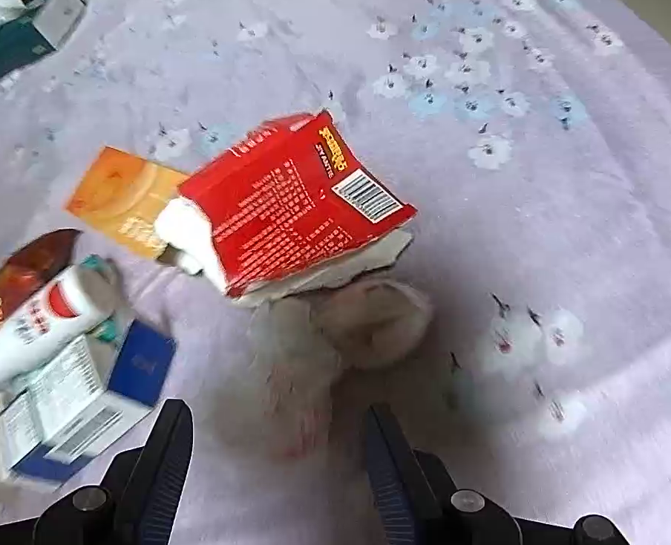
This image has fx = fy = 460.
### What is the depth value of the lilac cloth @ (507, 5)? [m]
Around 0.243 meters.

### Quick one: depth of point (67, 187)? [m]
It's 0.271 meters away.

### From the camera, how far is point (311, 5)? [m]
Roughly 0.288 meters.

